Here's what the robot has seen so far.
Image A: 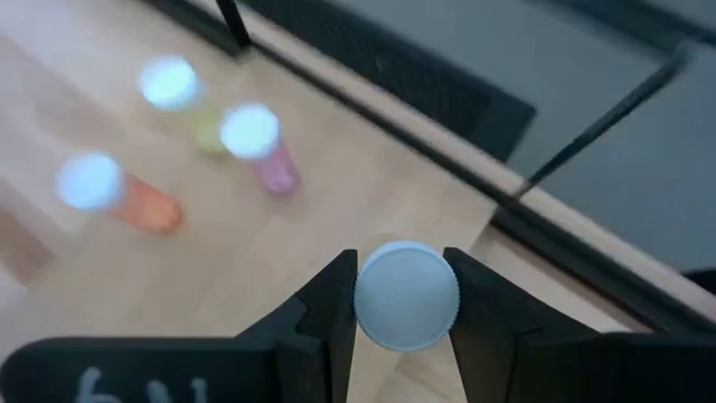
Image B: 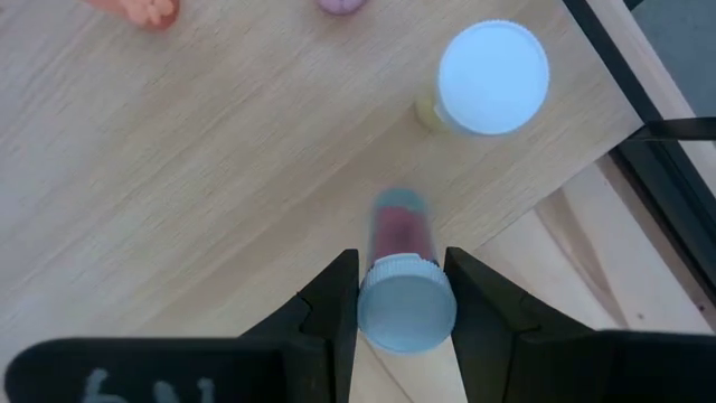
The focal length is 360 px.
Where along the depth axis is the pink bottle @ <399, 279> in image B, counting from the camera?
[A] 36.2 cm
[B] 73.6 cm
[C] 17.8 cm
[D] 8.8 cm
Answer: [D] 8.8 cm
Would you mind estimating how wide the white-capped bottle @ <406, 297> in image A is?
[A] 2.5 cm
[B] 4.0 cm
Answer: [A] 2.5 cm
